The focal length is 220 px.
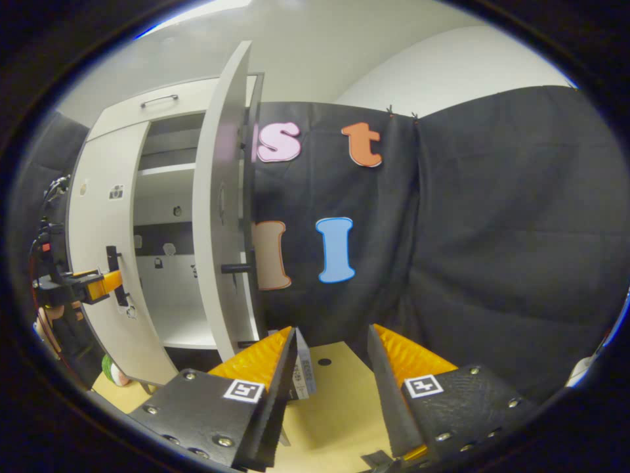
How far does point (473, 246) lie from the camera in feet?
1.900

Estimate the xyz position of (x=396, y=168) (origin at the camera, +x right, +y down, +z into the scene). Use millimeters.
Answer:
(367, -354, 859)

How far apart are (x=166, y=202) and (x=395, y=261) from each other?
0.926 m

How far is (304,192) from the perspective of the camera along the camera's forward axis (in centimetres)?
80.2

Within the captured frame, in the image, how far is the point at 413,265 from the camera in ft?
2.883

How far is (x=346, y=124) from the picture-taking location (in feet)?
2.765

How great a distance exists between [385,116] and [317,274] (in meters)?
0.942

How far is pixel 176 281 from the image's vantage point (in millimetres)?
540

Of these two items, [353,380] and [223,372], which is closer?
[223,372]

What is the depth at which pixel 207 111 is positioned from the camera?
0.126 meters

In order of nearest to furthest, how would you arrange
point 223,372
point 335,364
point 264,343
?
point 223,372
point 264,343
point 335,364

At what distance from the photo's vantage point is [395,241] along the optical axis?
2.799ft

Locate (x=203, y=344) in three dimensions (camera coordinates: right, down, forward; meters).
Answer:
(-0.252, 0.267, 0.361)

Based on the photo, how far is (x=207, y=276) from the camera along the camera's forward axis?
0.133m

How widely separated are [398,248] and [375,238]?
0.127 meters

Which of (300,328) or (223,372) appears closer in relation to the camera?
(223,372)

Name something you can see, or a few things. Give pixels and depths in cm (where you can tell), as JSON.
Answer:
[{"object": "wooden floor", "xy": [333, 400], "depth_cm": 45.4}, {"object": "striped ball", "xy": [115, 371]}]

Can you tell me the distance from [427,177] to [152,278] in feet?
3.839
